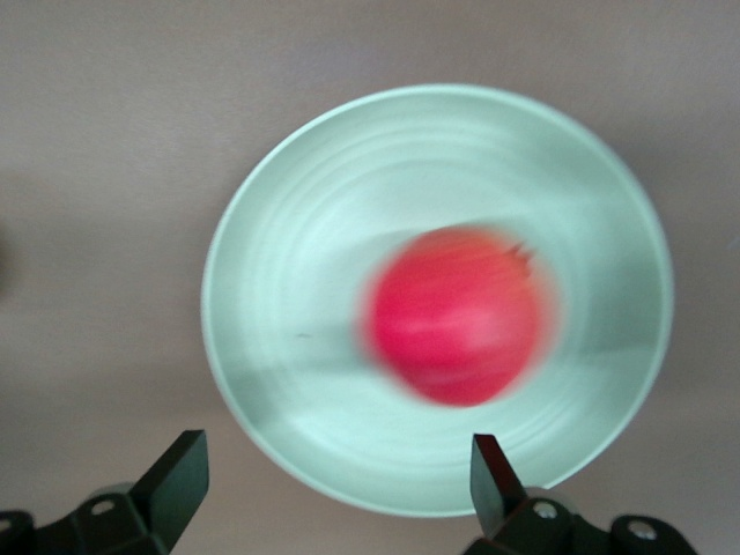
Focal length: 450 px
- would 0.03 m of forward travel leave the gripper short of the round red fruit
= yes
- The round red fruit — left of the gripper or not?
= no
